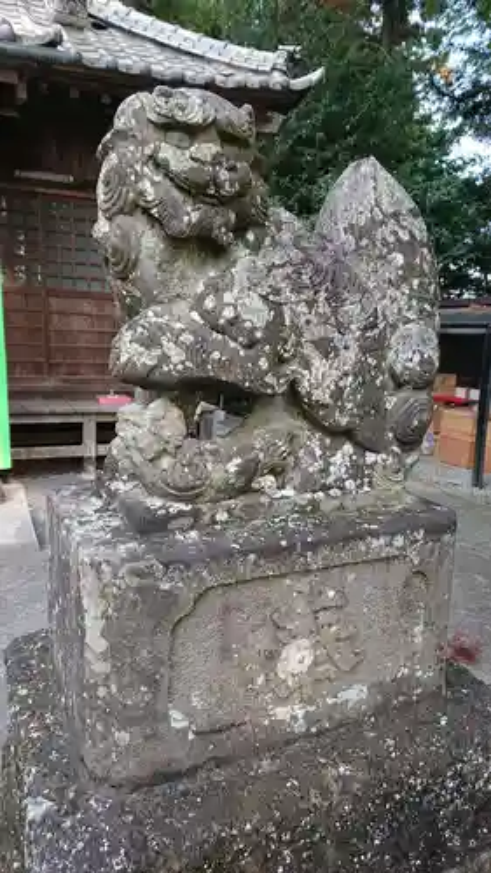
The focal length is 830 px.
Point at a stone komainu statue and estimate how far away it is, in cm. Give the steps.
Location: (259, 315)
Edges: (151, 95), (346, 493)
Apparent span = √((346 − 151)² + (493 − 95)²) = 443 px
Physical span ≈ 80.9 cm
Distance = focal length × physical span / apparent span = 830 × 80.9 / 443 = 151.6 cm
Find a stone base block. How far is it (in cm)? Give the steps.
Location: (238, 629)
Edges: (56, 660), (448, 591)
Apparent span = √((448 − 56)² + (660 − 591)²) = 398 px
Physical span ≈ 71.2 cm
Distance = focal length × physical span / apparent span = 830 × 71.2 / 398 = 148.5 cm
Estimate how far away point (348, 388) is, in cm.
158.3
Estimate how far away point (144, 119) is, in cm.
141.4
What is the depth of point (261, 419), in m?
1.580
